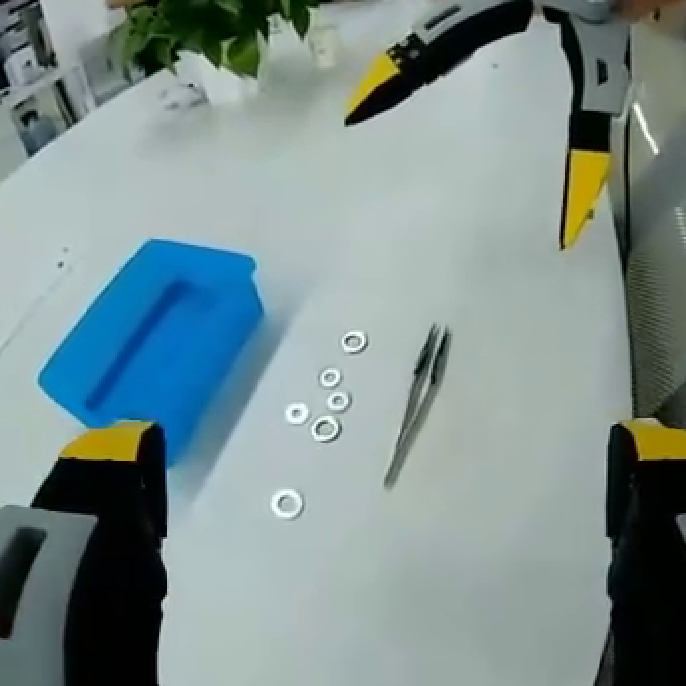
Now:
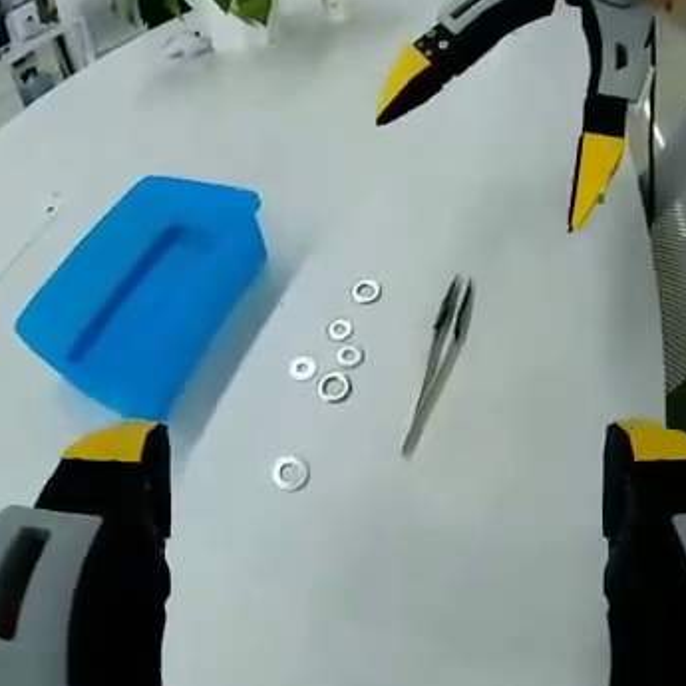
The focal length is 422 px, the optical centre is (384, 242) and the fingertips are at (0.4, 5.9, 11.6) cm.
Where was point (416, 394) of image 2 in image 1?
[397, 433]
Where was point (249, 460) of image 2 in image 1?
[250, 495]
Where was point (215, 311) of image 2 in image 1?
[218, 364]
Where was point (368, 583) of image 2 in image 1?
[359, 597]
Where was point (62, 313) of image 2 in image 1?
[80, 366]
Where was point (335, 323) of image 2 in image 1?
[325, 371]
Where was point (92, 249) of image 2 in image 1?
[105, 309]
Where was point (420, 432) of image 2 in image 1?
[401, 465]
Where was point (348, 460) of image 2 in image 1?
[340, 493]
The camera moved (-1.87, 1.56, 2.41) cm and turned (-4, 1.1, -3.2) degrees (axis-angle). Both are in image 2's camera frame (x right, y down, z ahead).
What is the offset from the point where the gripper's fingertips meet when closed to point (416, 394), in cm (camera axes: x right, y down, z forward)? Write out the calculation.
Match in image 1: (397, 433)
Lens distortion: noticeable, but triangulation still works here
Corrected for the turn = (397, 433) rotated by (4, -1.1, 3.2) degrees = (379, 399)
Shift in x = 379 - 416 = -37 px
Pixels from centre = 379 - 384 = -5 px
Depth = (focal length · move right - pixels from centre · move ahead) / shift = (422 · (-1.87) - (-5) · 2.41) / (-37) = (-789.14 - (-12.05)) / (-37) = -777.09 / (-37) = 21.0 cm
Right of the camera ≈ 1.7 cm
Down from the camera ≈ 8.0 cm
From the fingertips = (right, down, depth) - fingertips = (1.7, 8.0, 21.0) - (0.4, 5.9, 11.6) = (1.3, 2.1, 9.4) cm
Between the fingers? no
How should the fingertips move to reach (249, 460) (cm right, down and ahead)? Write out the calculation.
Match in image 1: (250, 495)
Lens distortion: too large to triangulate
Depth by eye ≈ 19.4 cm
Right of the camera ≈ -7.2 cm
Down from the camera ≈ 11.6 cm
From the fingertips = (right, down, depth) - fingertips = (-7.2, 11.6, 19.4) - (0.4, 5.9, 11.6) = (-7.6, 5.7, 7.8) cm
Between the fingers? no
